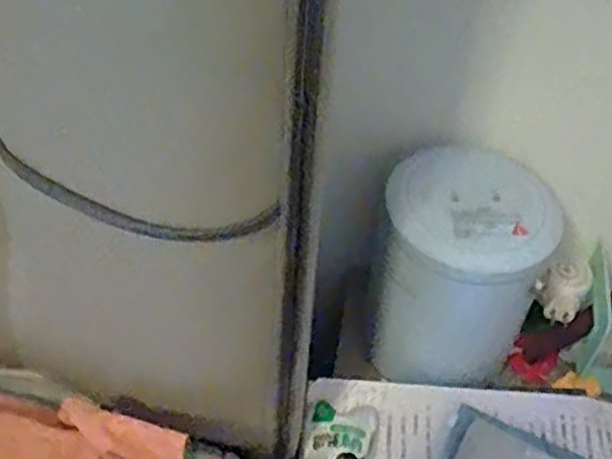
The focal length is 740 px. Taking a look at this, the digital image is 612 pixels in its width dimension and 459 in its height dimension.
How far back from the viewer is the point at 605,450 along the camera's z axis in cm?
64.7

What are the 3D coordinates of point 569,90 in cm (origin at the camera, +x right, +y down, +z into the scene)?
(22.2, -11.6, 61.5)

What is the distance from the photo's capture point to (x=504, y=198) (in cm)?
61.8

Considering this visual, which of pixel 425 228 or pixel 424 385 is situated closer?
pixel 425 228

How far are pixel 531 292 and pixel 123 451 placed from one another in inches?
13.89

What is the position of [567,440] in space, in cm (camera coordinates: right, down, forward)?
(23.3, 18.7, 65.0)

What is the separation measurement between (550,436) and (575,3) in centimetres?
36.9

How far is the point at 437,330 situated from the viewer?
652 millimetres

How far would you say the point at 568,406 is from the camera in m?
0.668

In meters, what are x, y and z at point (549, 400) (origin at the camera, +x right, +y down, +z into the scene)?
(0.223, 0.157, 0.671)

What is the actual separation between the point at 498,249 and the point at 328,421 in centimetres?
21.4

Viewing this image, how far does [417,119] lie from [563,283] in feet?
0.792

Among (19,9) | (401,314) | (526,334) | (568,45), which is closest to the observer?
(19,9)

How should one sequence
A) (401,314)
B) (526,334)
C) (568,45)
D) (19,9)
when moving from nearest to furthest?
(19,9) < (568,45) < (401,314) < (526,334)

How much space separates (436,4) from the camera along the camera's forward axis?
0.553 metres

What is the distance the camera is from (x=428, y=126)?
62.7cm

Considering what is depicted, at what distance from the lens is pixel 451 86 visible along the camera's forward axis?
23.90 inches

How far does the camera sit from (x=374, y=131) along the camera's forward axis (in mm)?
614

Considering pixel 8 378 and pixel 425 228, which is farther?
pixel 8 378

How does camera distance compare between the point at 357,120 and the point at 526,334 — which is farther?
the point at 526,334

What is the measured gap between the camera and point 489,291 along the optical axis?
1.965 feet

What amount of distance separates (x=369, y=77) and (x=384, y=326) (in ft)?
0.757

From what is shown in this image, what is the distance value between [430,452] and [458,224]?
20.2 centimetres
